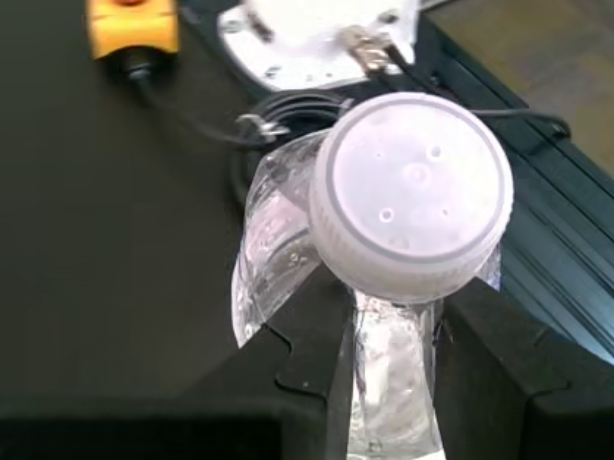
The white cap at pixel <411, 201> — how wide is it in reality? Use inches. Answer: Around 1.1 in.
